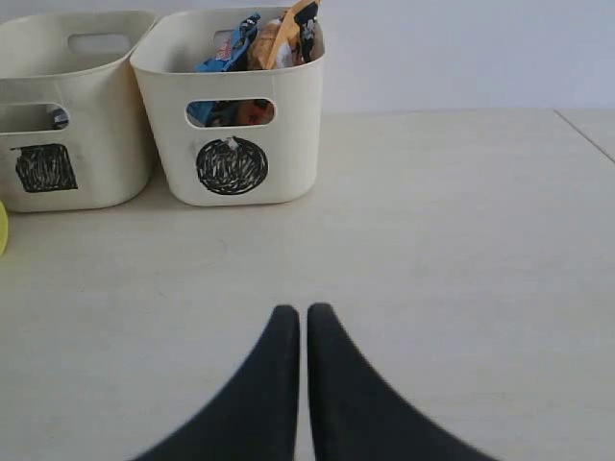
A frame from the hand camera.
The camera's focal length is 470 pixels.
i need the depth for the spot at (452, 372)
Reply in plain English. The spot at (452, 372) sits 31.3 cm from the camera.
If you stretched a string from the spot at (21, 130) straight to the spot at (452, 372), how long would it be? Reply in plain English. Going straight from the spot at (21, 130) to the spot at (452, 372) covers 45.3 cm.
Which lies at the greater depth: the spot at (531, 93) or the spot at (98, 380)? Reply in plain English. Depth comparison of the spot at (531, 93) and the spot at (98, 380): the farther is the spot at (531, 93).
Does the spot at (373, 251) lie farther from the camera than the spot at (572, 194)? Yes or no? No.
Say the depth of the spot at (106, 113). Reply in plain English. The range from the camera to the spot at (106, 113) is 42.6 cm.
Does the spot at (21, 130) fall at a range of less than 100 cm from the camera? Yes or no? Yes.
